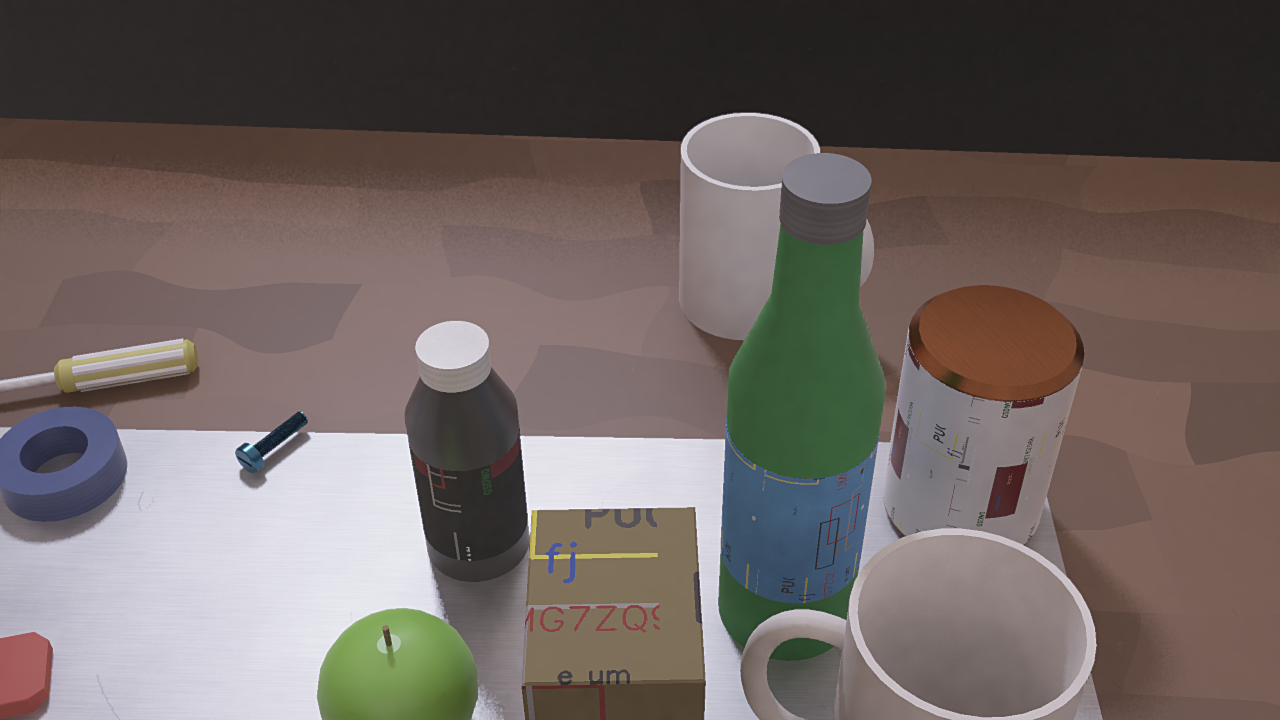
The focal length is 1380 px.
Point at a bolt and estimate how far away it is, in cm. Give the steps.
Location: (268, 443)
Endpoints: (240, 464), (307, 419)
Size in the image = √((307 − 240)² + (464 − 419)²) = 81 px
Real size ≈ 4.1 cm
Distance from the camera = focal length × real size / size in the image = 1380 × 4.1 / 81 = 69.9 cm
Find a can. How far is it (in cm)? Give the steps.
Location: (980, 412)
Endpoints: (897, 402), (1064, 428)
Size in the image = √((1064 − 897)² + (428 − 402)²) = 169 px
Real size ≈ 7.1 cm
Distance from the camera = focal length × real size / size in the image = 1380 × 7.1 / 169 = 58.0 cm
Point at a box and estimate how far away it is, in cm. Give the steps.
Location: (613, 616)
Endpoints: (526, 613), (701, 613)
Size in the image = 701 − 526 = 175 px
Real size ≈ 5.9 cm
Distance from the camera = focal length × real size / size in the image = 1380 × 5.9 / 175 = 46.5 cm
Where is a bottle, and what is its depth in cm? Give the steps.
Location: (466, 456)
Endpoints: (411, 459), (520, 442)
Size in the image = √((520 − 411)² + (459 − 442)²) = 110 px
Real size ≈ 4.7 cm
Distance from the camera = focal length × real size / size in the image = 1380 × 4.7 / 110 = 59.0 cm
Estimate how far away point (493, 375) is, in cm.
58.1
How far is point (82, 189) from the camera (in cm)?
87.0
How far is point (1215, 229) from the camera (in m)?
0.828
